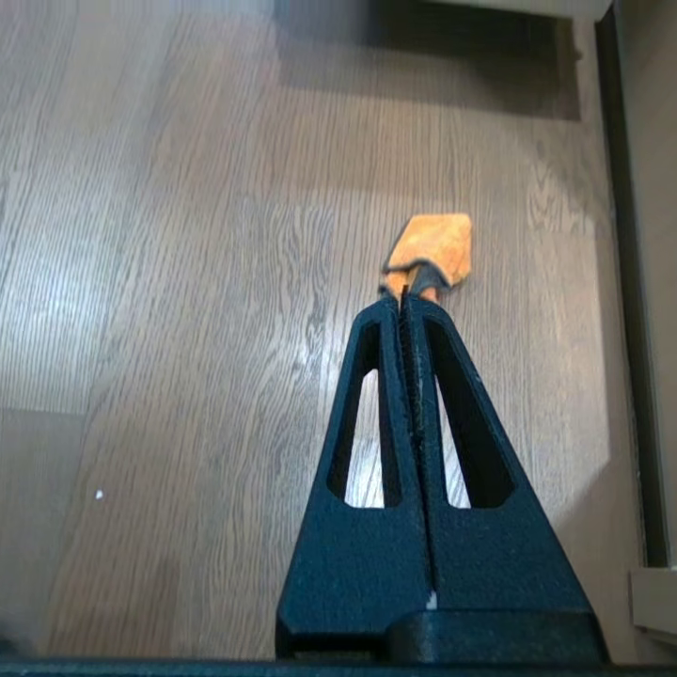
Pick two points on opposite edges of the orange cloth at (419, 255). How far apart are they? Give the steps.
Physical size ≈ 10.1 cm
Edges: (390, 255), (469, 255)
Size in the image = 469 - 390 = 79 px
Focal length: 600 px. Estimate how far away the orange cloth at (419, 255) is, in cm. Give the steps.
Distance from the camera = focal length * physical size / size in the image = 600 * 10.1 / 79 = 76.7 cm
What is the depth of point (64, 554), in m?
0.62
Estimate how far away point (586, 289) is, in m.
0.80
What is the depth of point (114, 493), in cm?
65.0
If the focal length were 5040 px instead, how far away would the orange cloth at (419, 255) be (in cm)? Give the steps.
Distance from the camera = focal length * physical size / size in the image = 5040 * 10.1 / 79 = 644.4 cm
